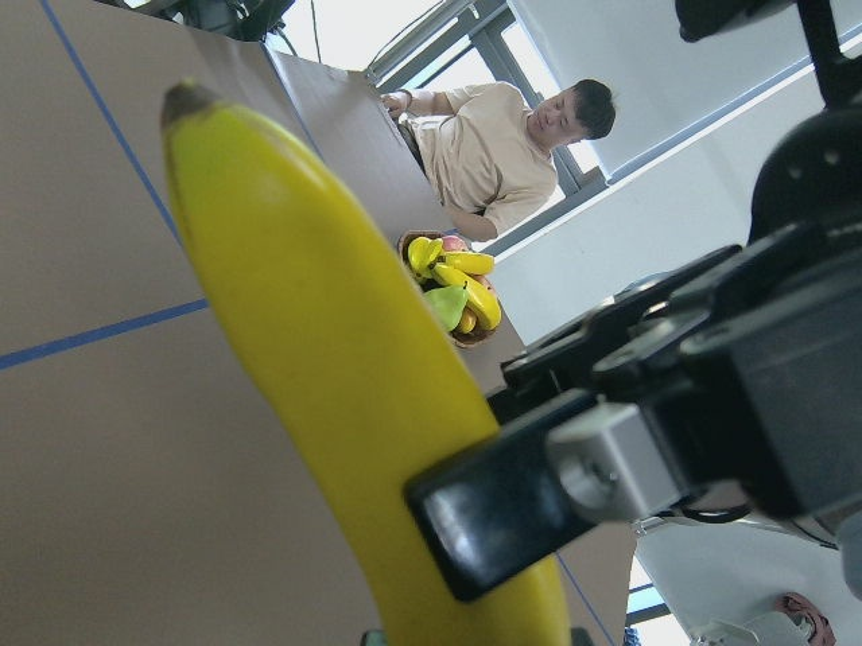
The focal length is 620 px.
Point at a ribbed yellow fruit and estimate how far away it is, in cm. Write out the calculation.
Location: (327, 322)
Edges: (277, 415), (440, 328)
Apparent size = √((440 - 277)² + (415 - 328)²) = 185 px
Physical size ≈ 3.7 cm
Depth = focal length · physical size / apparent size = 620 · 3.7 / 185 = 12.4 cm
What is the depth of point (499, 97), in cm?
212.1
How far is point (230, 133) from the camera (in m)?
0.110
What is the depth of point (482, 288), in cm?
107.8
